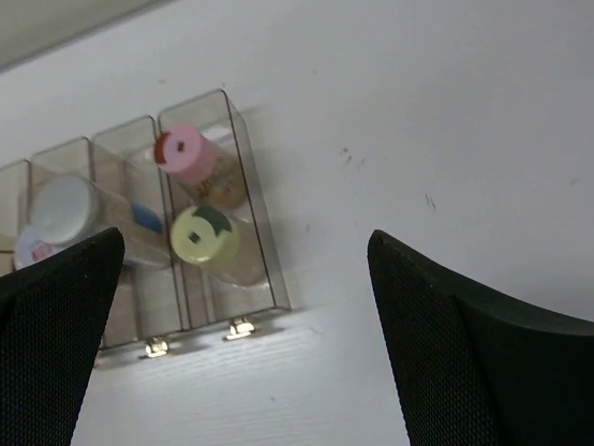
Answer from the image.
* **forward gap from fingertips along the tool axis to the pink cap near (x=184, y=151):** 6.8 in.
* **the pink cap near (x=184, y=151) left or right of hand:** Left.
